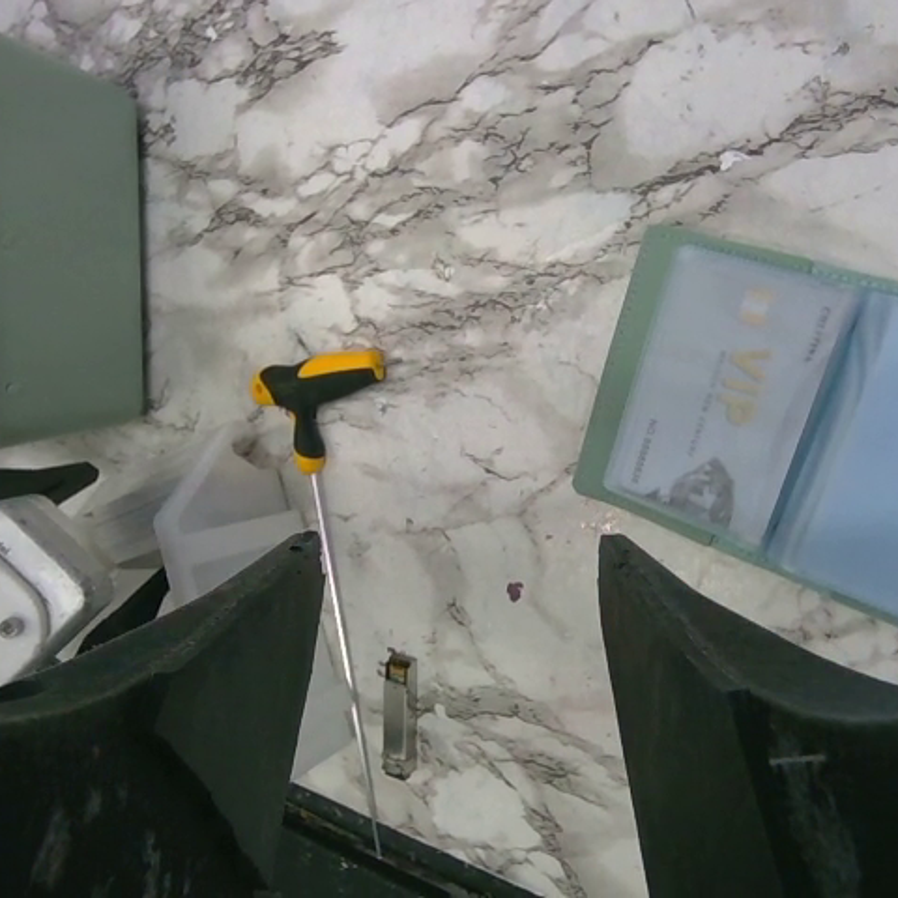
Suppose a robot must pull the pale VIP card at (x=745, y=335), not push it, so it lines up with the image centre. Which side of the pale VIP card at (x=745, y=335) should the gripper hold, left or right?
Left
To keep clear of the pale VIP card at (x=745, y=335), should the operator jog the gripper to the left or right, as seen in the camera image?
Left
